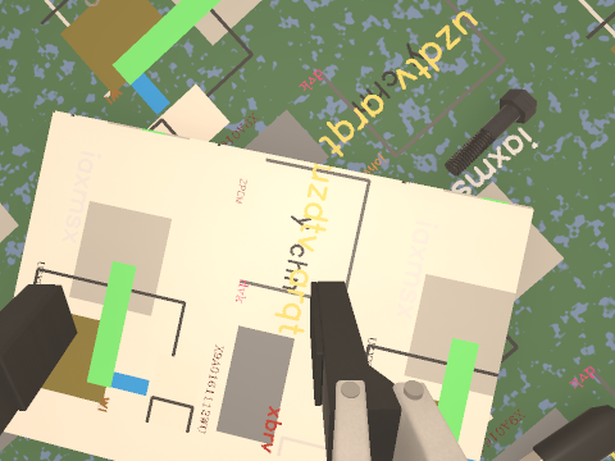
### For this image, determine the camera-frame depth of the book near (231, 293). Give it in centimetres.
17.0 cm.

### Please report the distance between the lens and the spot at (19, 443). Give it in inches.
7.3 in.

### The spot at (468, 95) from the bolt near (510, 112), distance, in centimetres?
2.0 cm.

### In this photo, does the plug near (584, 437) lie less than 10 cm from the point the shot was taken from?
No.

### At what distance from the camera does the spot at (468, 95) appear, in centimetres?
17.8 cm.

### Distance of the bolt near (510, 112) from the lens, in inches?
6.6 in.

